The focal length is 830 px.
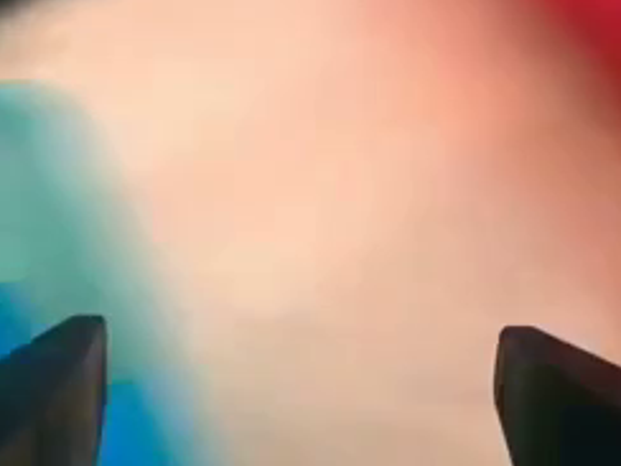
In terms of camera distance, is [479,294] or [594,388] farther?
[479,294]

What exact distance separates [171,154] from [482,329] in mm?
102

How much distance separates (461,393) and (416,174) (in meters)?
0.07

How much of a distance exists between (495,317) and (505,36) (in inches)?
3.54

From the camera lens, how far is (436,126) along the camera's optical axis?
0.25 meters

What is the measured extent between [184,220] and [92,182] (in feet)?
0.09

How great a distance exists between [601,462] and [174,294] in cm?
15.3

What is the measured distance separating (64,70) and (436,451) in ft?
0.49

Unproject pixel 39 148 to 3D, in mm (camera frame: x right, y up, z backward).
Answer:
(-77, 24, -228)

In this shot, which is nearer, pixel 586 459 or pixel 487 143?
pixel 586 459

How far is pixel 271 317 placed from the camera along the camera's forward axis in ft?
0.76

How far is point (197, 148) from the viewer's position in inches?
9.36

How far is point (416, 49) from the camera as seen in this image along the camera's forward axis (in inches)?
10.22

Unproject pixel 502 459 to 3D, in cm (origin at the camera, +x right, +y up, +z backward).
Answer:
(5.2, -6.2, -23.3)

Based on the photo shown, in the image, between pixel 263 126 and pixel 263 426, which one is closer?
pixel 263 426

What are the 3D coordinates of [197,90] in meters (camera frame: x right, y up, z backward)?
(-0.034, 0.042, -0.242)

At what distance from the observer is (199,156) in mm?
237

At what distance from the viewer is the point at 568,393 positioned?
0.10 meters

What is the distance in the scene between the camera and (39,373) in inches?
3.32

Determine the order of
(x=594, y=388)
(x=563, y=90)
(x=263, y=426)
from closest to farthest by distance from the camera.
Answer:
(x=594, y=388) < (x=263, y=426) < (x=563, y=90)

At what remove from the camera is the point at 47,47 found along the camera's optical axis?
0.24m

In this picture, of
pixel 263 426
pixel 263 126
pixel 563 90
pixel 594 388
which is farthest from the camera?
pixel 563 90

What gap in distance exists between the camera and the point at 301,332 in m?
0.23
